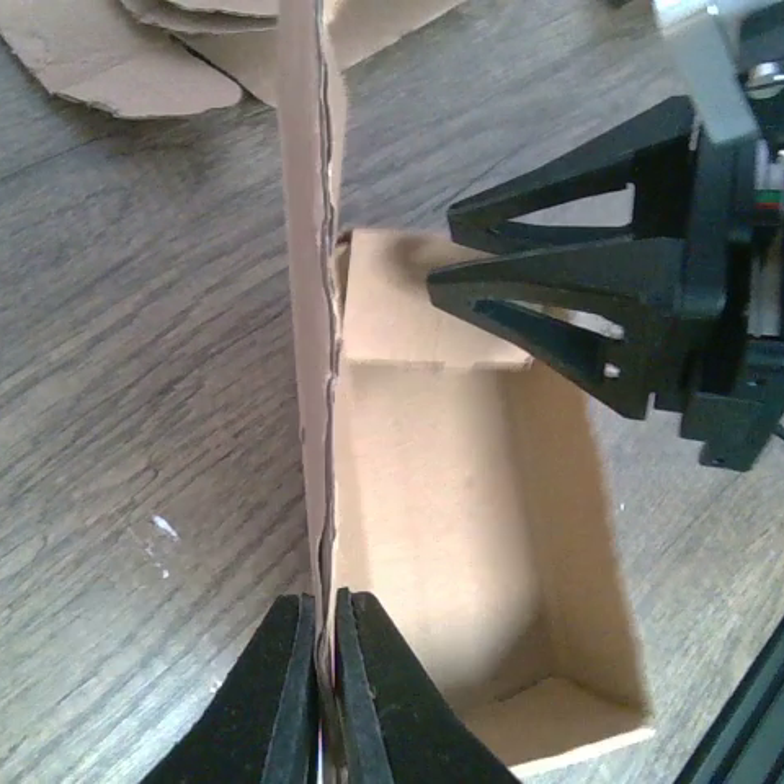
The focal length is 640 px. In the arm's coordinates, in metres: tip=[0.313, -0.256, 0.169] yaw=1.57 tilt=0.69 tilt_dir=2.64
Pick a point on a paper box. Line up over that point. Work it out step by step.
Paper box: at (458, 502)
Spot straight below the gripper: (172, 555)
Error right in the image ≈ 0.120 m
Error up in the image ≈ 0.019 m
Image right, in the arm's axes = (cos(yaw), sin(yaw)) = (cos(1.57), sin(1.57)) = (0.001, 1.000)
Image up, in the arm's axes = (-sin(yaw), cos(yaw)) = (-1.000, 0.001)
Move = error right × image right + error up × image up = 0.120 × (0.001, 1.000) + 0.019 × (-1.000, 0.001) = (-0.019, 0.120) m
New position = tip + move = (0.313, -0.256) + (-0.019, 0.120) = (0.294, -0.136) m
Length of the move = √((-0.019)² + 0.120²) = 0.121 m
Lined up before moving (within 0.02 m)? 0.121 ≥ 0.02, so no
